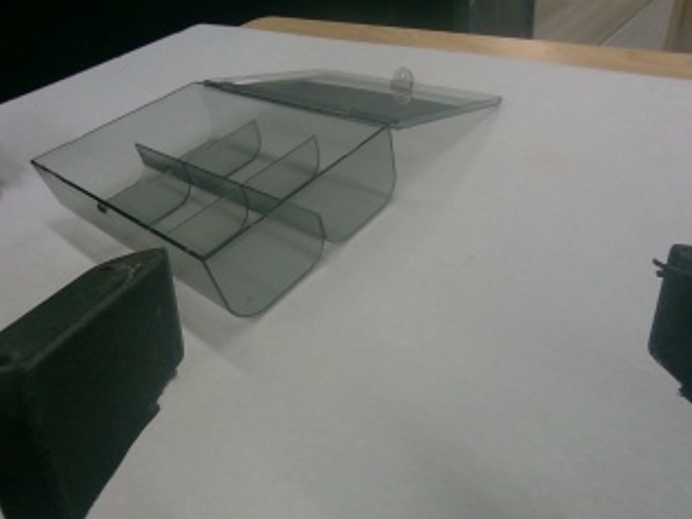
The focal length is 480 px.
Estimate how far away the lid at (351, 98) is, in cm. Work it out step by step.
True size: about 16.9 cm
Edges: (260, 98), (500, 98)
Apparent size = 500 - 260 = 240 px
Depth = focal length * true size / apparent size = 480 * 16.9 / 240 = 33.8 cm
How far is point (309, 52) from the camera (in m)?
0.496
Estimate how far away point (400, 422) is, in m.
0.174
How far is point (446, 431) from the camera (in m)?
0.169
